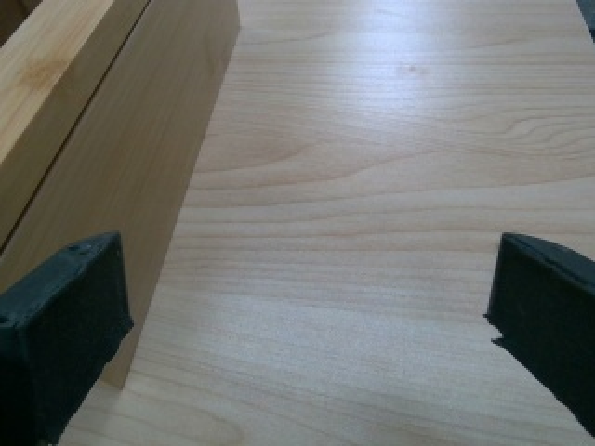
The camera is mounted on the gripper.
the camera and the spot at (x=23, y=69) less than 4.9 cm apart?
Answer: no
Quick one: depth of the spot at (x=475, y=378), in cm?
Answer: 14.0 cm
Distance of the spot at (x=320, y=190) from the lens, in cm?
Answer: 18.7 cm
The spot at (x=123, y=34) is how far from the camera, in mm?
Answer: 124 mm
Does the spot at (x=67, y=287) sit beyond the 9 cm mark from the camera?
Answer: no
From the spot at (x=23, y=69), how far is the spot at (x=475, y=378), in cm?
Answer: 16.3 cm
